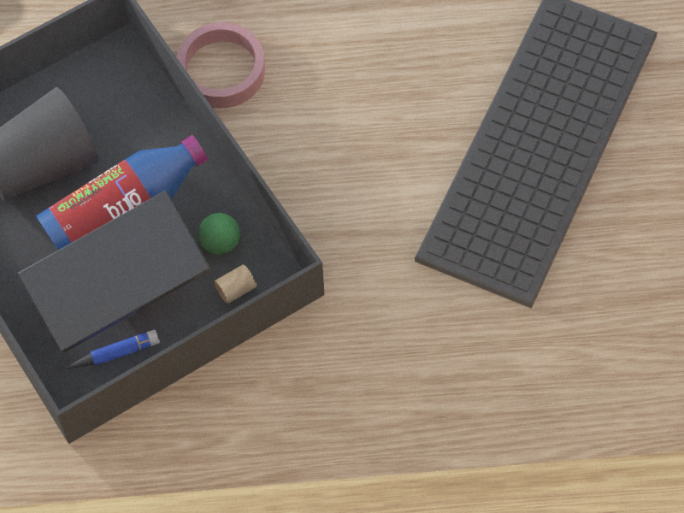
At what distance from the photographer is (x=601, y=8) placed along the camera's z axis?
2.184 m

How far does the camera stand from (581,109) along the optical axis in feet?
6.913

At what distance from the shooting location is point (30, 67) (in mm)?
2142

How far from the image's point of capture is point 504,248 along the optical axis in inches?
80.26

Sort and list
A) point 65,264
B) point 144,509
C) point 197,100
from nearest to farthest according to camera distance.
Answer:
1. point 144,509
2. point 65,264
3. point 197,100

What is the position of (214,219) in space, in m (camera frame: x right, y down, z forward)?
(-0.130, -0.038, 2.026)

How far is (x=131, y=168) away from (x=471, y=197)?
35.6cm

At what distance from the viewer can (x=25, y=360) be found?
6.320ft

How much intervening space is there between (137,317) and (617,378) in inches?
19.28

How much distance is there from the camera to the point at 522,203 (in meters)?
2.058

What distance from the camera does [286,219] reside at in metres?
1.990

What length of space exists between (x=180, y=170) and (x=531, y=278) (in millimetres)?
372

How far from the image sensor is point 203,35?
7.069 feet

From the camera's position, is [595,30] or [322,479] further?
[595,30]

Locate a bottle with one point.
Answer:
(120, 191)

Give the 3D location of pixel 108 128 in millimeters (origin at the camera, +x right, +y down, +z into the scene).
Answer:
(-250, -137, 2124)

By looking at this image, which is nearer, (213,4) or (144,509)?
(144,509)

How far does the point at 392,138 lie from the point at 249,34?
194 millimetres
